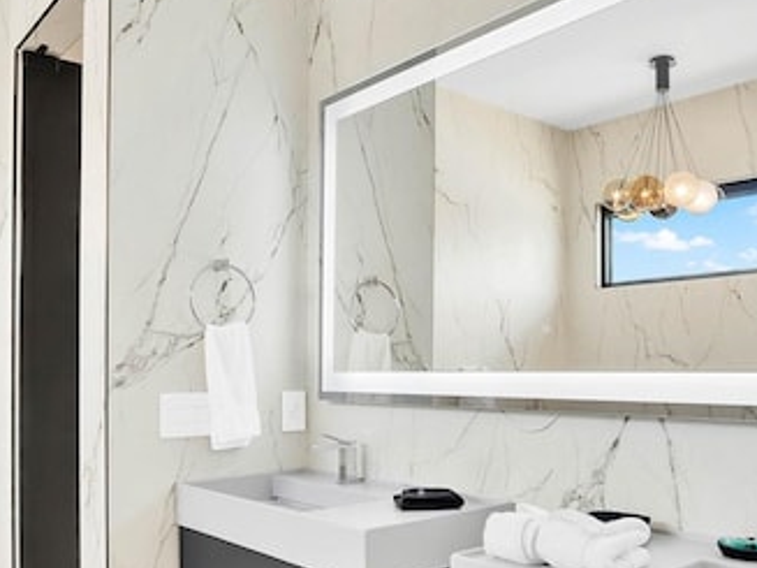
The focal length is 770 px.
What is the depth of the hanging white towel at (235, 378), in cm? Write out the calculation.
Endpoints: (227, 322), (236, 448)
Real size ≈ 36.7 cm
Size in the image = √((236 − 227)² + (448 − 322)²) = 126 px
Depth = focal length × real size ÷ size in the image = 770 × 36.7 ÷ 126 = 224.3 cm
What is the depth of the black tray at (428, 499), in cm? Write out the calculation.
Endpoints: (393, 499), (464, 498)
Real size ≈ 16.6 cm
Size in the image = √((464 − 393)² + (499 − 498)²) = 71 px
Depth = focal length × real size ÷ size in the image = 770 × 16.6 ÷ 71 = 180.0 cm
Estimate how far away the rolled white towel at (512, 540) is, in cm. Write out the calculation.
Endpoints: (482, 536), (538, 536)
Real size ≈ 9.6 cm
Size in the image = 538 − 482 = 56 px
Depth = focal length × real size ÷ size in the image = 770 × 9.6 ÷ 56 = 132.0 cm
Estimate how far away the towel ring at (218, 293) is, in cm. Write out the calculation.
Endpoints: (221, 258), (221, 325)
Real size ≈ 19.8 cm
Size in the image = 325 − 258 = 67 px
Depth = focal length × real size ÷ size in the image = 770 × 19.8 ÷ 67 = 227.6 cm
